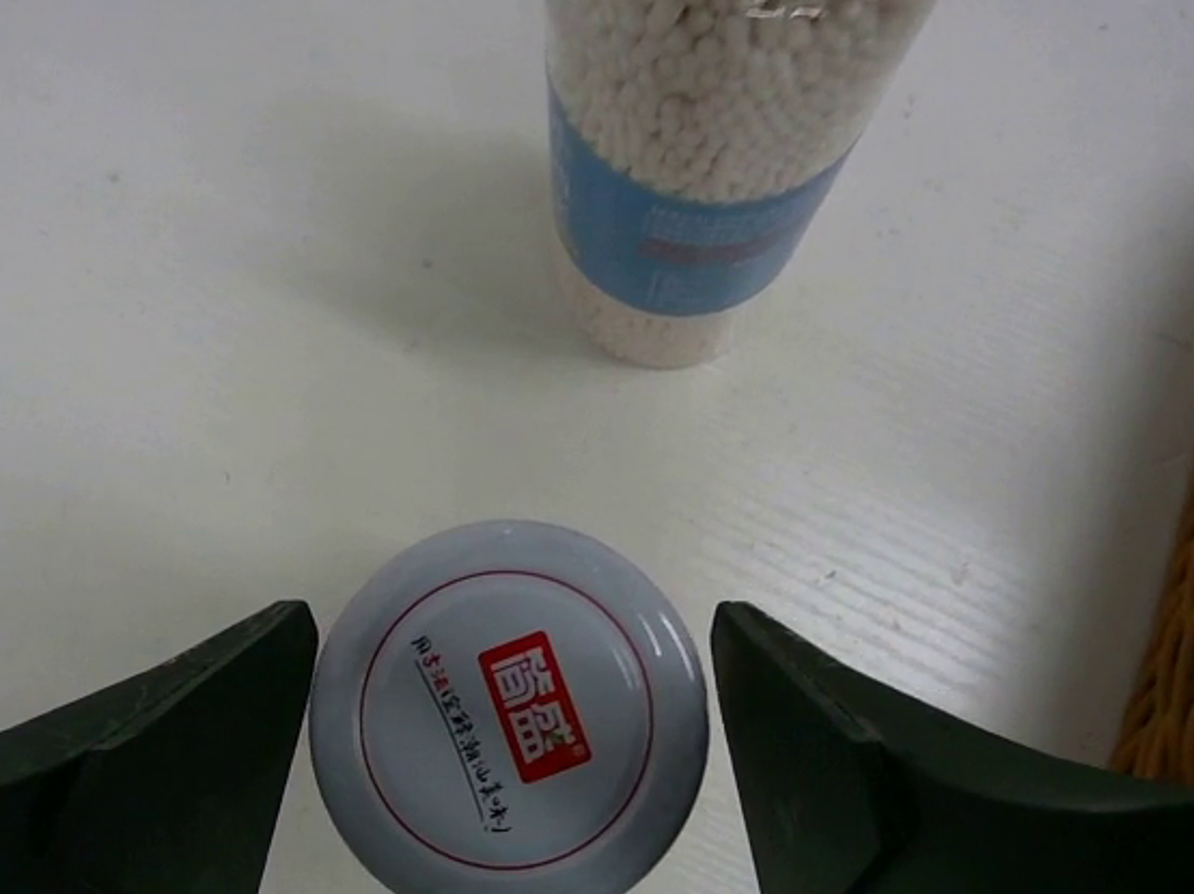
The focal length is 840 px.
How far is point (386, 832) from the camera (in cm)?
12.4
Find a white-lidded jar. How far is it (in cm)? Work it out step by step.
Pixel: (505, 744)
Endpoints: (312, 741), (703, 709)
Size in pixels = √((703 - 312)² + (741 - 709)²) = 392 px
Real size ≈ 5.9 cm
Depth = focal length · real size / size in pixels = 840 · 5.9 / 392 = 12.6 cm
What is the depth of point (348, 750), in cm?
12.5
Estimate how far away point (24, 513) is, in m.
0.232
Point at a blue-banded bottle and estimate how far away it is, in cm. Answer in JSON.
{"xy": [714, 182], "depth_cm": 13.8}
